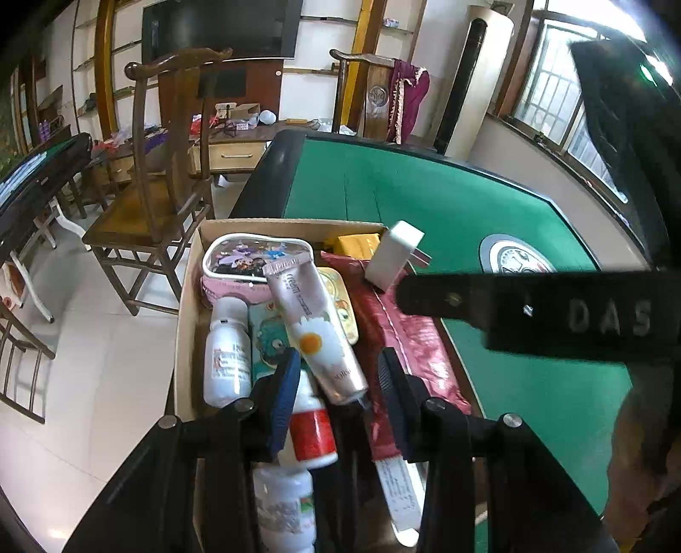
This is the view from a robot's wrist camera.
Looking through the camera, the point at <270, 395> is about 8.3 centimeters away.
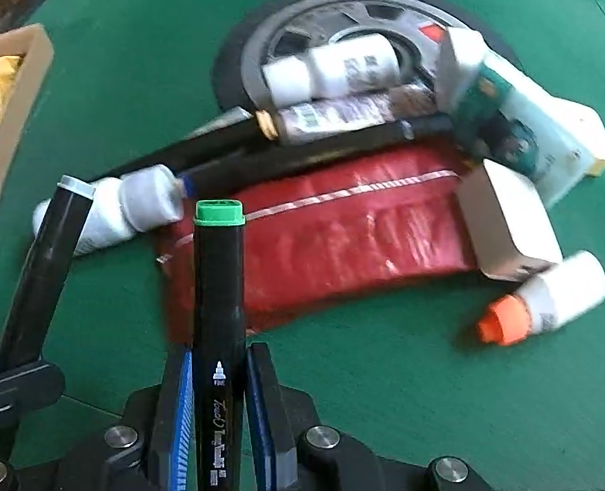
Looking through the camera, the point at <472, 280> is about 20.4 centimeters away.
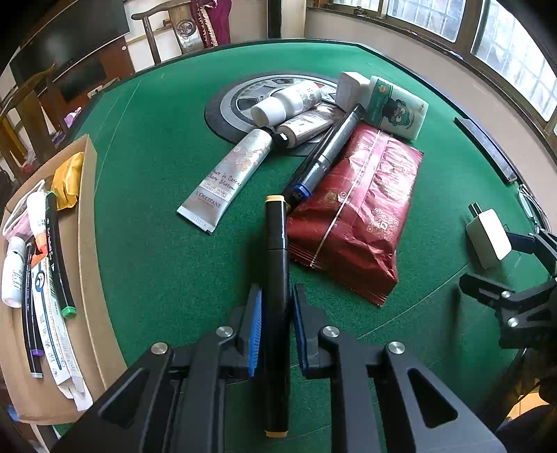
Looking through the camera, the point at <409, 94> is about 16.5 centimeters away.
